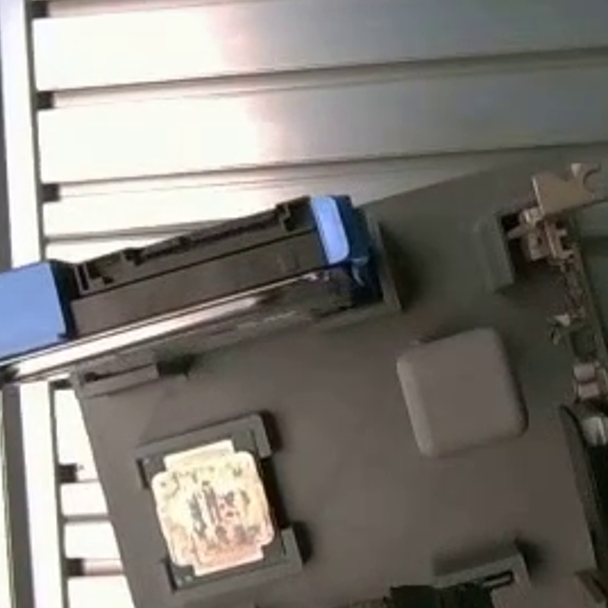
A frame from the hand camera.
What does the processor chip near (214, 513) measure across? No need to be exact. 43 mm
Please tell me the depth of the processor chip near (214, 513) as seen from the camera. No need to be exact. 352 mm
